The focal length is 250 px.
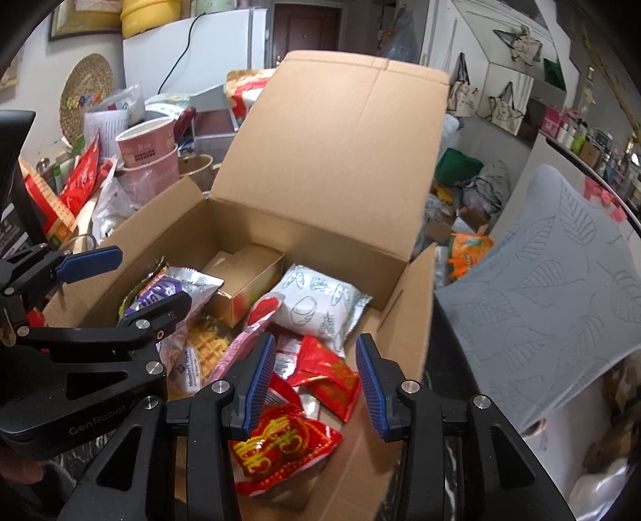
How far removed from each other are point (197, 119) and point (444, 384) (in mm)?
543

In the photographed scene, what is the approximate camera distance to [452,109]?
49.83 inches

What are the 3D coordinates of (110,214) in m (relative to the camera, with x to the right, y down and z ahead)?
(-0.232, -0.067, 0.201)

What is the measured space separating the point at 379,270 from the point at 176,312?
18.0 cm

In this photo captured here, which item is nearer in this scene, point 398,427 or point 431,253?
point 398,427

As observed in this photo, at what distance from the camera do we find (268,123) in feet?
0.804

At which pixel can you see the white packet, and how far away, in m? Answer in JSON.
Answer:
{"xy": [321, 305], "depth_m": 0.214}

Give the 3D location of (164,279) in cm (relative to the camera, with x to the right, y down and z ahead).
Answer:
(-13.4, 0.5, 18.9)

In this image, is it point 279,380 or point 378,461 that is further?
point 279,380

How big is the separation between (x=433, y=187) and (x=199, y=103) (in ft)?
6.435

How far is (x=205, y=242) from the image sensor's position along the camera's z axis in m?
0.283

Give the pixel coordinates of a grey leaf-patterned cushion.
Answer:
(561, 305)

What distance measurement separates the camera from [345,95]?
226 millimetres

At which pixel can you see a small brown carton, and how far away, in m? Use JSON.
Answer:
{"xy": [248, 281], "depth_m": 0.220}

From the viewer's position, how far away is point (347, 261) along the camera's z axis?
0.799ft

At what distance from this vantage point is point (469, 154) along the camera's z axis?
1610 millimetres

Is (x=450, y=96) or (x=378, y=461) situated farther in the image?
(x=450, y=96)

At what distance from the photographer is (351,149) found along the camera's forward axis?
8.81 inches

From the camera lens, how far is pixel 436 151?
0.670 ft

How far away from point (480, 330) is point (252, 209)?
509 mm
